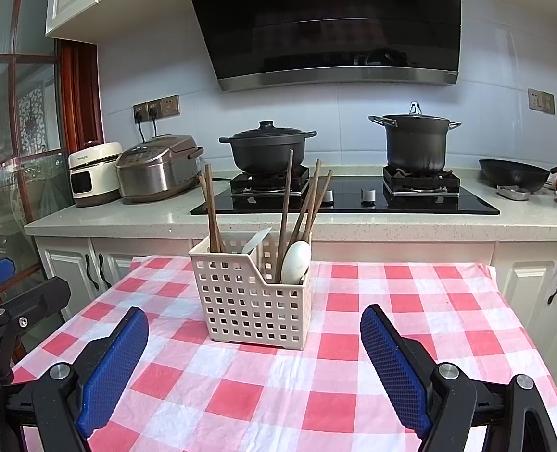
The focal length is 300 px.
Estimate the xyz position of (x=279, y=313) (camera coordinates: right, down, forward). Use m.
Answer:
(0.002, 0.113, 0.371)

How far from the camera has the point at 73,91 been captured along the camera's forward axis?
1161 millimetres

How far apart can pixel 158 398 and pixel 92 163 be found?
1003 millimetres

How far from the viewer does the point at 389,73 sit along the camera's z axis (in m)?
0.913

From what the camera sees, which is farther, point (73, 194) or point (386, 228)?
point (73, 194)

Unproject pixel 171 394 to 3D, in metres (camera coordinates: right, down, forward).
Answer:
(-0.130, 0.212, 0.311)

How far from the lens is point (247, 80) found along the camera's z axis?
101.6cm

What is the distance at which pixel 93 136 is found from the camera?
1.276 m

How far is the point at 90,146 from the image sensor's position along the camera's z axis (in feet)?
3.363

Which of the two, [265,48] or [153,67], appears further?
[153,67]

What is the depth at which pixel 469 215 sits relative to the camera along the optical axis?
1.946 feet

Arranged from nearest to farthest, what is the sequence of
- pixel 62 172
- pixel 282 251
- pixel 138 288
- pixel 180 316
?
pixel 282 251
pixel 180 316
pixel 138 288
pixel 62 172

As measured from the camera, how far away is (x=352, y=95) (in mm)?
1054

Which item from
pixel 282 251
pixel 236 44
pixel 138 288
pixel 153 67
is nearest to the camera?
pixel 282 251

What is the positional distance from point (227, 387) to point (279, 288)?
143 mm

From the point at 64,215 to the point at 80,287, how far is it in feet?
1.005

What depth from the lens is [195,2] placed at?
775 mm

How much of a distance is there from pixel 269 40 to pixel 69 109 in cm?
107.1

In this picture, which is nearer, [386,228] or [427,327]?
[427,327]

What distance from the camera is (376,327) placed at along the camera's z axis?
0.097 meters

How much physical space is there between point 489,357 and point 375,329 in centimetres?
36.6

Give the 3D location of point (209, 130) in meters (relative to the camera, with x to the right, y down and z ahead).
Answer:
(-0.291, -0.413, 1.214)

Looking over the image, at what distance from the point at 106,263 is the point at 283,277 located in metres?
0.707
